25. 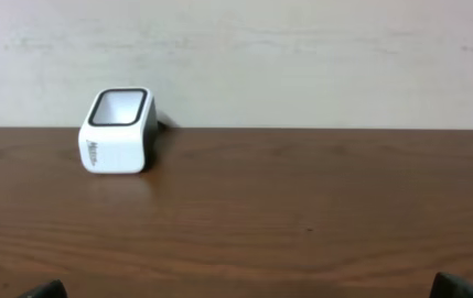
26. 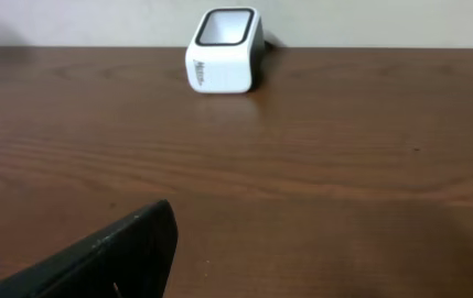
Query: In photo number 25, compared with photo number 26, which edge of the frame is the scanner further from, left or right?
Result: Right
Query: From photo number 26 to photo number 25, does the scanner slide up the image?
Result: No
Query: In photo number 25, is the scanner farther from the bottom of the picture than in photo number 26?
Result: No
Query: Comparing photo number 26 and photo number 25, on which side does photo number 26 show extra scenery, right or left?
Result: Left
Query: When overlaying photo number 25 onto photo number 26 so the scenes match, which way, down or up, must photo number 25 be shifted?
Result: Up
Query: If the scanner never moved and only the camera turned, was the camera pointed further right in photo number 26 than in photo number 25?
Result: No
